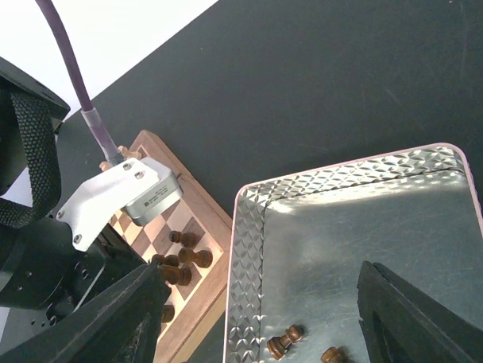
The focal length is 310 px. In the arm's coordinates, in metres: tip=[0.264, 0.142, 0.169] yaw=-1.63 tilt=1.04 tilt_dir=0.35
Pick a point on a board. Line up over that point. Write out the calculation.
Board: at (198, 302)
Where the gripper would land: (392, 306)
Error right in the image ≈ -0.164 m
Error up in the image ≈ 0.006 m
Image right, in the arm's axes = (cos(yaw), sin(yaw)) = (cos(-1.63), sin(-1.63)) = (-0.059, -0.998)
Image up, in the arm's axes = (-sin(yaw), cos(yaw)) = (0.998, -0.059)
Move = error right × image right + error up × image up = -0.164 × (-0.059, -0.998) + 0.006 × (0.998, -0.059) = (0.016, 0.163) m
Target = tip + move = (0.264, 0.142) + (0.016, 0.163) = (0.280, 0.305) m
Length of the move = √(0.016² + 0.163²) = 0.164 m
Lined up to begin with (within 0.02 m)? 0.164 ≥ 0.02, so no
